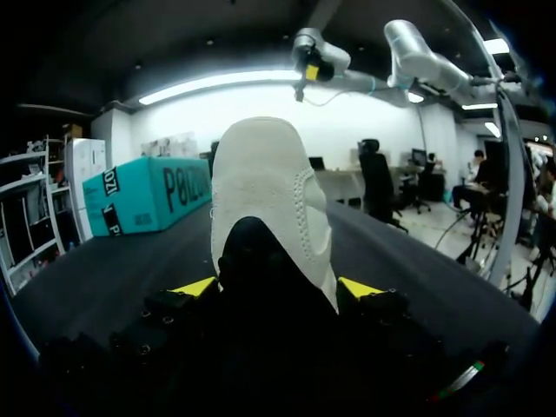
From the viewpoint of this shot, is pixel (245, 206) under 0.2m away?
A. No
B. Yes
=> B
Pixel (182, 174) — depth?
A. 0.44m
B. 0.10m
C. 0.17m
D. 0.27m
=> A
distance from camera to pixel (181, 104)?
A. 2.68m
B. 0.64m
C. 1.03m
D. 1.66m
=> A
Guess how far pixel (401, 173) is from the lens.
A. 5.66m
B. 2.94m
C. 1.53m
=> B
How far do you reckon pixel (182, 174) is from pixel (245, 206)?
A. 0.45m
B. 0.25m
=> A
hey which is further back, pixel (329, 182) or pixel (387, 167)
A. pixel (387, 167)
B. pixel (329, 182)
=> B
